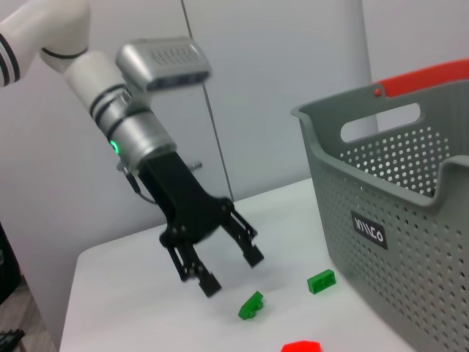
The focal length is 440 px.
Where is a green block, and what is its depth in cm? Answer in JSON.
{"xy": [323, 280], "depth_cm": 51.0}
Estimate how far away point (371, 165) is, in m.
0.582
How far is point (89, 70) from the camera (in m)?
0.501
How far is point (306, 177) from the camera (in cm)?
88.3
